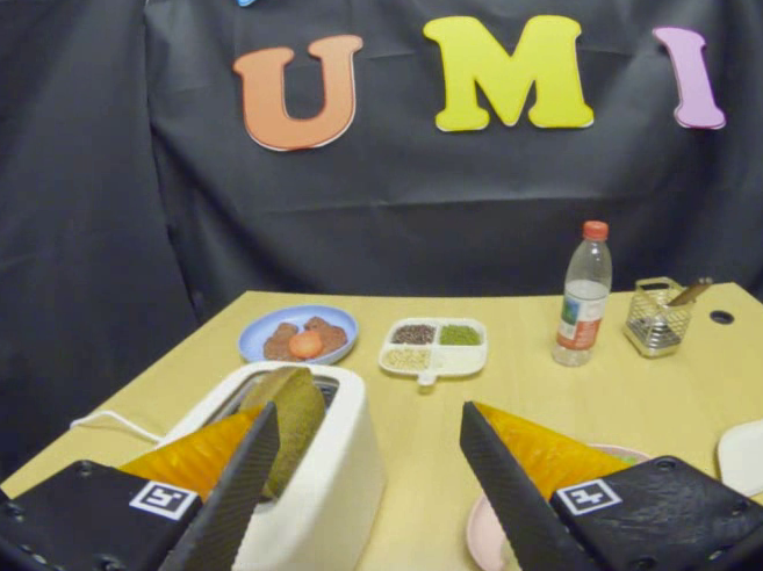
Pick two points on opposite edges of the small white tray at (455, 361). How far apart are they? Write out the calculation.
Real size ≈ 15.8 cm
Edges: (380, 351), (487, 351)
Size in pixels = 487 − 380 = 107 px
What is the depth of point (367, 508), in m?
0.229
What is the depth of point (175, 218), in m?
0.855
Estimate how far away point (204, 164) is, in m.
0.805
